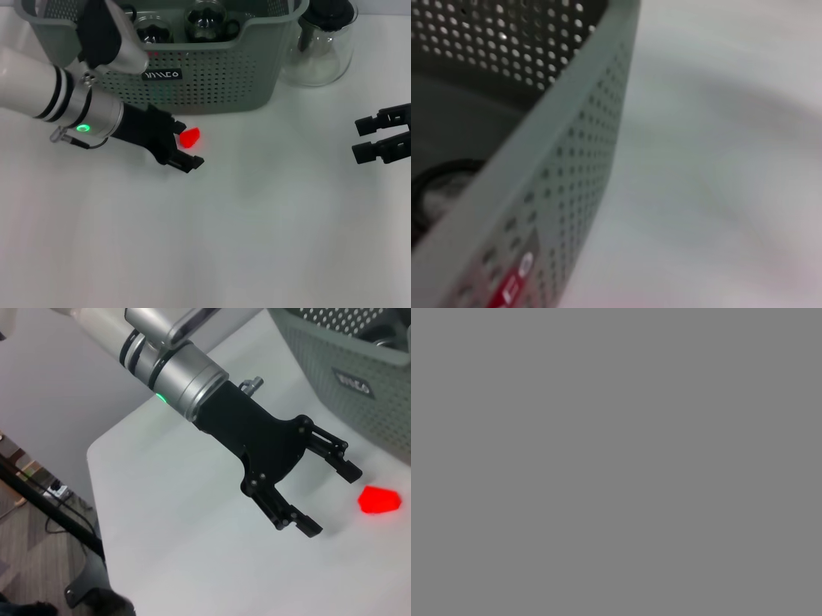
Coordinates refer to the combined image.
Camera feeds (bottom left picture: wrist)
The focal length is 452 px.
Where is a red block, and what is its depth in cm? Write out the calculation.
Pixel: (379, 500)
Opposite edges: (379, 487), (379, 515)
Size in the image = 515 − 487 = 28 px
Actual size ≈ 2.4 cm
Depth = focal length × actual size / size in the image = 452 × 2.4 / 28 = 38.7 cm
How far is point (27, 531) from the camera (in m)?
2.501
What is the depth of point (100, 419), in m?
0.892
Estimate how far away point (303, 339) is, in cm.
43.7
